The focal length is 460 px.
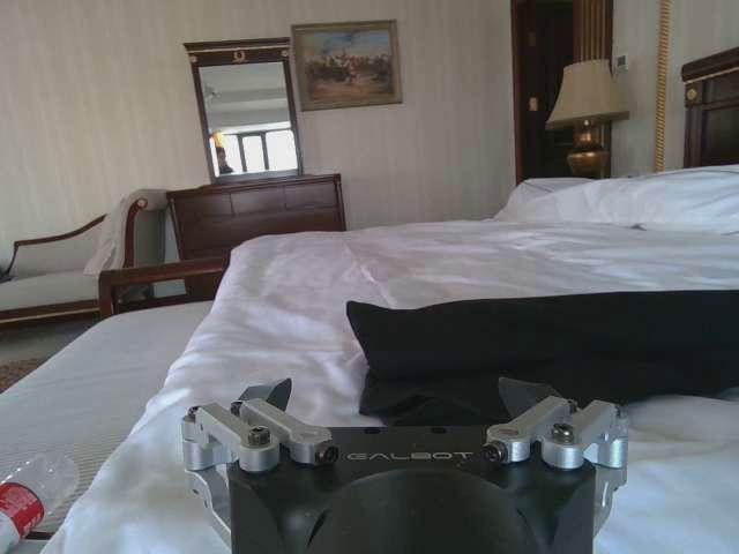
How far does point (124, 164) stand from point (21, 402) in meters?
2.899

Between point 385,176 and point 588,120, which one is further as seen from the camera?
point 385,176

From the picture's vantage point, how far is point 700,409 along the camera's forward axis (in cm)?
34.0

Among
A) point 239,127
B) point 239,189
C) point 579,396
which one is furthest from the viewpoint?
point 239,127

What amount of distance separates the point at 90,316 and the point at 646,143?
3.509 metres

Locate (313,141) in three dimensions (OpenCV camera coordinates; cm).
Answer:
(-46.2, -110.7, 355.1)

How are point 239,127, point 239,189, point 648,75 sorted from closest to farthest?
1. point 648,75
2. point 239,189
3. point 239,127

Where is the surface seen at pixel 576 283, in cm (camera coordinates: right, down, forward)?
(32.6, 0.0, 72.5)

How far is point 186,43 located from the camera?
323.1 centimetres

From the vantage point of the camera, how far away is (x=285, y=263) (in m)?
1.147

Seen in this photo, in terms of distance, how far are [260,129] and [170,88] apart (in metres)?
0.693

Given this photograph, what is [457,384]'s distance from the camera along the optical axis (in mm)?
396

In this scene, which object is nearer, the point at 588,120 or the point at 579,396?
the point at 579,396

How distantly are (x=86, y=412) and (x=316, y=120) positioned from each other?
309.4 centimetres

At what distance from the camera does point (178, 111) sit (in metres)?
3.325

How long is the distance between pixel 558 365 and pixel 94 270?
316.0cm

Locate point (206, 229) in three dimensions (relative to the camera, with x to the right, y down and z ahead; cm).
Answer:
(-112.1, -36.4, 305.5)

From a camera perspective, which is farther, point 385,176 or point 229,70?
point 385,176

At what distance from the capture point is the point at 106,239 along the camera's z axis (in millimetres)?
2886

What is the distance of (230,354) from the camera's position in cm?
52.4

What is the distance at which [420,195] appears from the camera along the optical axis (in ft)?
12.453

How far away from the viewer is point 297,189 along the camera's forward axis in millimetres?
3139

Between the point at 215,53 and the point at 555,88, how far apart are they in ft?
8.503
